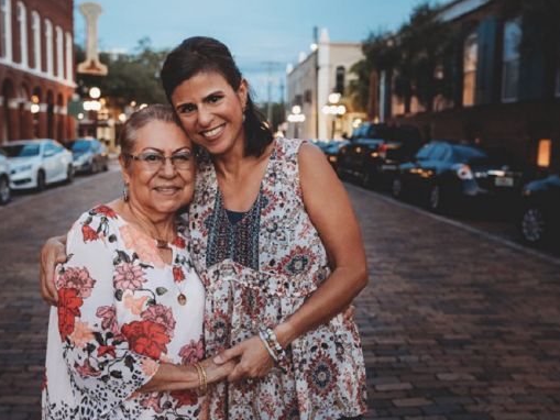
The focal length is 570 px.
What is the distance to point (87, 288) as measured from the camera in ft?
4.83

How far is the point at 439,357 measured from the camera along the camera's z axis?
4.63 meters

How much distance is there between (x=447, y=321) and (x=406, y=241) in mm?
4048

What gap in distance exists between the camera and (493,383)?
164 inches

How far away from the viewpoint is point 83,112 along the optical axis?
32609 mm

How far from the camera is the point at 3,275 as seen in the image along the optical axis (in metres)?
6.86

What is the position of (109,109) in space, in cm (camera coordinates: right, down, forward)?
(-1495, -883, 4913)

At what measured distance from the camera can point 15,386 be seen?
12.8 feet

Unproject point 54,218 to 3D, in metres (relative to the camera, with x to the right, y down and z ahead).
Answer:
(-4.73, 0.17, 11.69)

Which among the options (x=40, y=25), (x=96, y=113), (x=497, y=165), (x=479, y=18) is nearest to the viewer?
(x=497, y=165)

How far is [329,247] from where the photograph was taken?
1759 mm

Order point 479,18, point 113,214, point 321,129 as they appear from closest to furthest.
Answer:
point 113,214 → point 479,18 → point 321,129

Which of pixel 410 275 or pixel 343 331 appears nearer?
pixel 343 331

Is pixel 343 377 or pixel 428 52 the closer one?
pixel 343 377

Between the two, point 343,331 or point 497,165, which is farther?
point 497,165

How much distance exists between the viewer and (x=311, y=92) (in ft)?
199

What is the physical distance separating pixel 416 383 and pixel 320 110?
167 ft

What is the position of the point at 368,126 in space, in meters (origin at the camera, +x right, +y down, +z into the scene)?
(3.00, -2.85, 19.84)

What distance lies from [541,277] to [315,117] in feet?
159

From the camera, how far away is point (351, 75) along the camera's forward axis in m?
53.2

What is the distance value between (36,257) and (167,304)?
6983mm

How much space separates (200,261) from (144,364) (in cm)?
38

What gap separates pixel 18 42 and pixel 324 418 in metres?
30.7
